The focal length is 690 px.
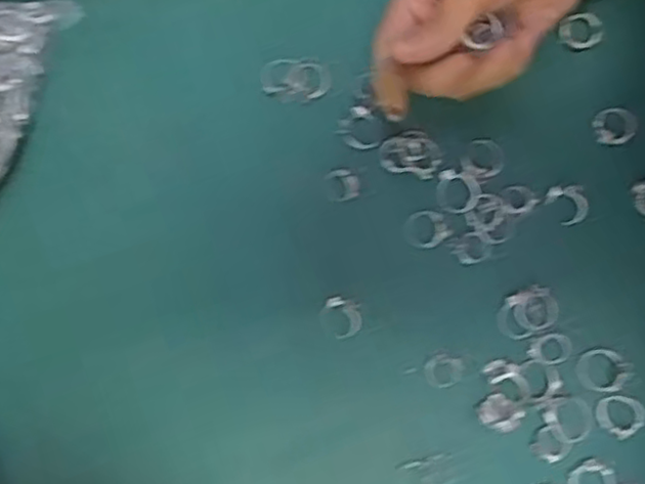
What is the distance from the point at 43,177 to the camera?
420 millimetres

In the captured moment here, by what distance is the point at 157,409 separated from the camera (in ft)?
1.33

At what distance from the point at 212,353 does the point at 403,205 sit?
139 millimetres

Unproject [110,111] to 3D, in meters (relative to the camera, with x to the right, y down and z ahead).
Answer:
(-0.128, -0.080, 0.424)

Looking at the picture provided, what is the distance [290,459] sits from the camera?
38.9 centimetres

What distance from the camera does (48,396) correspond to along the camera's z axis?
1.323 feet

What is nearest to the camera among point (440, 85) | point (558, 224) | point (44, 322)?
point (440, 85)

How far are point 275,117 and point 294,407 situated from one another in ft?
0.56

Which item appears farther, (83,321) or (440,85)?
(83,321)

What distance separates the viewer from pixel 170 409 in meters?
0.40

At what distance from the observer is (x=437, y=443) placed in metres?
0.37

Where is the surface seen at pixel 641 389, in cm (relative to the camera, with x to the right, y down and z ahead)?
(17.0, 7.9, 36.0)

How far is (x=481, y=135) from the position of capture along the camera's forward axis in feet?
1.25

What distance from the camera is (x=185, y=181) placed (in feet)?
1.40

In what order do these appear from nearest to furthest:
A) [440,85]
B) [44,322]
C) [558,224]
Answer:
1. [440,85]
2. [558,224]
3. [44,322]

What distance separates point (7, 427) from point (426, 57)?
30.0 cm

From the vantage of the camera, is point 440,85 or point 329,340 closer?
point 440,85

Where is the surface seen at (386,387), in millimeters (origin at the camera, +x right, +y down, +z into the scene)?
(36, 79, 382)

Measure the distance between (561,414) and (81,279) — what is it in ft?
0.92

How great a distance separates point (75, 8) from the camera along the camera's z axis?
16.57 inches

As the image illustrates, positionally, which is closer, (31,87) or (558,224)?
(558,224)

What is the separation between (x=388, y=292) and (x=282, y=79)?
0.14 meters

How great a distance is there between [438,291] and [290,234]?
0.09 m
